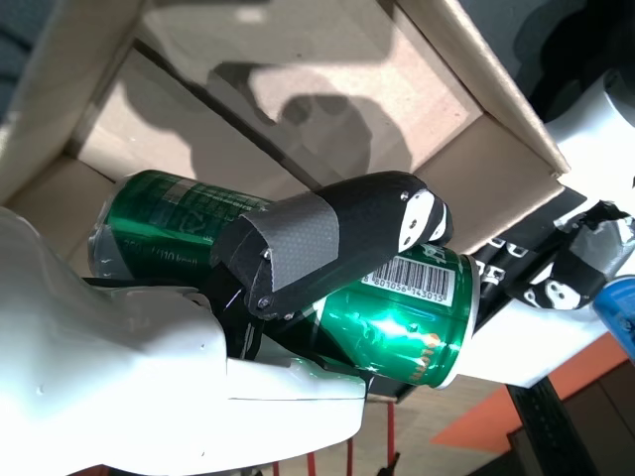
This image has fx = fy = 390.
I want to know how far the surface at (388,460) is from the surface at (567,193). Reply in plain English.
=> It's about 68.1 in.
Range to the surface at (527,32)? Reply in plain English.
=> 8.8 in.
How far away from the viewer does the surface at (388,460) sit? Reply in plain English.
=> It's 65.3 in away.
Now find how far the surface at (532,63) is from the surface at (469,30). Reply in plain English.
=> Looks like 5.5 in.
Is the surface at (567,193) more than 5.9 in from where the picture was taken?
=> yes
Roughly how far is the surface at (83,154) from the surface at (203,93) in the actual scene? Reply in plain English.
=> The distance is about 3.6 in.
